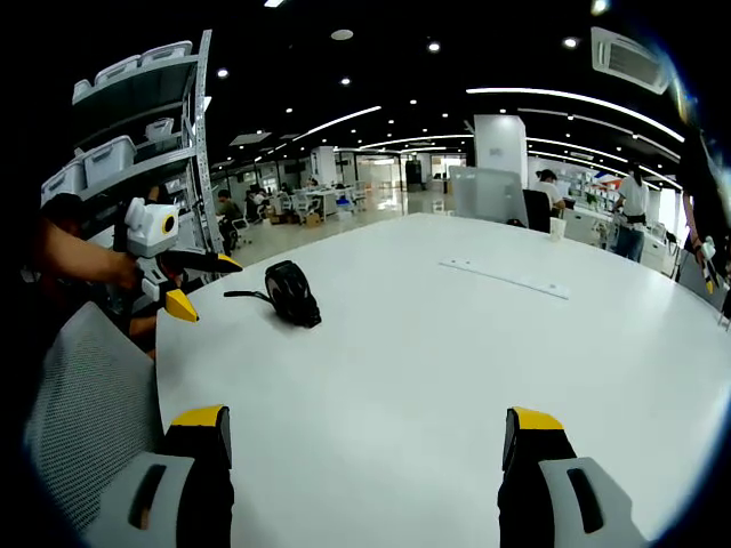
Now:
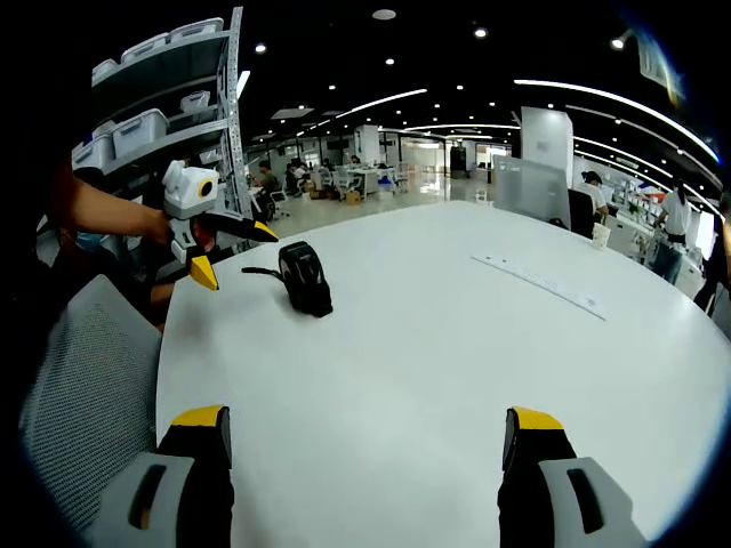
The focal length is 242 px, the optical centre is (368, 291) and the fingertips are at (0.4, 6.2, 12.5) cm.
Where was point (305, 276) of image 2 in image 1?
[294, 291]
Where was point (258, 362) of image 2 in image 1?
[251, 378]
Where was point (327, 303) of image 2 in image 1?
[316, 314]
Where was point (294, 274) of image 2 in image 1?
[283, 290]
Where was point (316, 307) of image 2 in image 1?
[307, 318]
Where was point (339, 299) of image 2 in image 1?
[326, 313]
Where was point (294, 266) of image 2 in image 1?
[283, 283]
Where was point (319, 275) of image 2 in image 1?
[306, 290]
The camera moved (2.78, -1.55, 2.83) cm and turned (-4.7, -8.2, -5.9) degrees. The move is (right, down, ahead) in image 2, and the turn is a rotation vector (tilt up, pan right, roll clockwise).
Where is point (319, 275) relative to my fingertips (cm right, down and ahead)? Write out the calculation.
Same point in image 1: (306, 290)
Lens distortion: small
Corrected for the turn = (306, 290) rotated by (4.7, 8.2, 5.9) degrees = (343, 266)
Shift in x = 343 - 319 = 24 px
Pixels from centre = 343 - 368 = -25 px
Depth = (focal length · move right - pixels from centre · move ahead) / shift = (242 · 2.78 - (-25) · 2.83) / 24 = (672.76 - (-70.75)) / 24 = 743.51 / 24 = 31.0 cm
Right of the camera = (x - centre x) · depth / focal length = (319 - 368) · 31.0 / 242 = -6.3 cm
Down from the camera = (y - centre y) · depth / focal length = (275 - 291) · 31.0 / 242 = -2.0 cm
From the fingertips = (right, down, depth) - fingertips = (-6.3, -2.0, 31.0) - (0.4, 6.2, 12.5) = (-6.7, -8.2, 18.5) cm
Would the fingertips close on that exact spot? no
